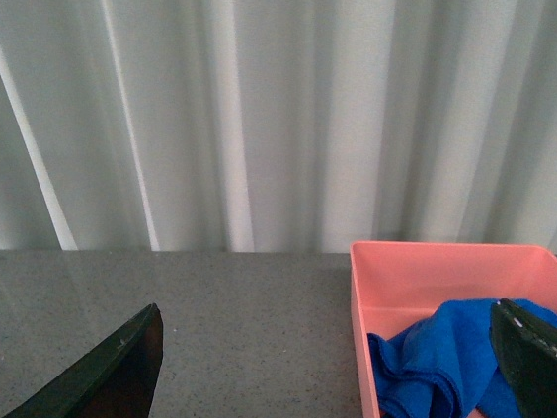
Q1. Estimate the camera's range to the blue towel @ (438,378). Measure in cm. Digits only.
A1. 34.5

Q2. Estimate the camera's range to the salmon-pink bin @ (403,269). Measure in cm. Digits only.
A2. 51.8

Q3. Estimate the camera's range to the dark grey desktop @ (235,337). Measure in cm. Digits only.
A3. 49.9

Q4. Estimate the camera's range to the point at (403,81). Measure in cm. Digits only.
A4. 56.4

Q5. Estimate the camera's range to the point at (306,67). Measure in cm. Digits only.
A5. 55.8

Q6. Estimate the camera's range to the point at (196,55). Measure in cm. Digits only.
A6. 57.7

